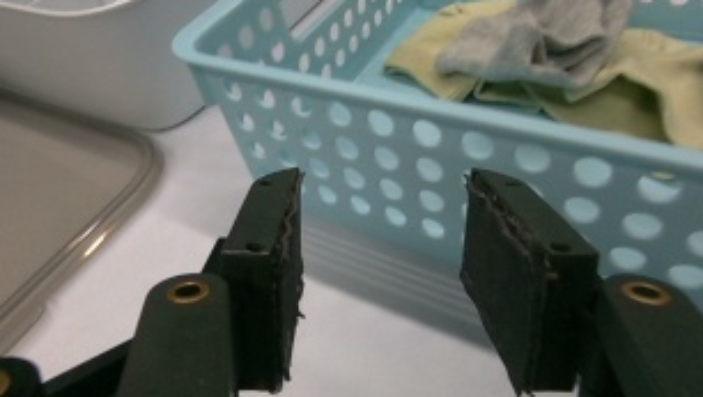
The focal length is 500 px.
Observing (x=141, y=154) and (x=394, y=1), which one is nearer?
(x=141, y=154)

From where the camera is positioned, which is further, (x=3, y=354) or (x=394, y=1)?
(x=394, y=1)

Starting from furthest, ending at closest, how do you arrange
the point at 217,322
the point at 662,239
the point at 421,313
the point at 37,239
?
the point at 37,239 > the point at 421,313 > the point at 662,239 > the point at 217,322

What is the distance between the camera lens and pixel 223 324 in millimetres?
62

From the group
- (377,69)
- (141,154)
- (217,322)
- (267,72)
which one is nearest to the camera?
(217,322)

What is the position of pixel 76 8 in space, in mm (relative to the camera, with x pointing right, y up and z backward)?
(-182, 126, -320)

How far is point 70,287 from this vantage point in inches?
8.39

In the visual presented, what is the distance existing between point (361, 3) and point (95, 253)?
18.8 cm

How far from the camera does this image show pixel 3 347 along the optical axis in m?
0.196

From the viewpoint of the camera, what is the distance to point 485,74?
8.89 inches

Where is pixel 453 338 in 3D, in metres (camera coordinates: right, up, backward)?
(0.035, -0.048, -0.175)

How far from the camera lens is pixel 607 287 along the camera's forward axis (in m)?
0.068

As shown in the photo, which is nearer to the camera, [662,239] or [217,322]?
[217,322]

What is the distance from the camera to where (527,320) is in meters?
0.075

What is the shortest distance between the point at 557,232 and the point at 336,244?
13.9 cm

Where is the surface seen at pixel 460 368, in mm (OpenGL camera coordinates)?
(36, -56, -167)

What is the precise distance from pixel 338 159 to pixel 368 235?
0.045m

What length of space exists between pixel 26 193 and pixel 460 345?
0.761 feet

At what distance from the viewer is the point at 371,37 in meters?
0.290

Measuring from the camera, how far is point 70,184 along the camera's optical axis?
258mm

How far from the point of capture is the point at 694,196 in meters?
0.117

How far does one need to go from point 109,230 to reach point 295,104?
124 mm

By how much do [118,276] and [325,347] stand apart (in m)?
0.099
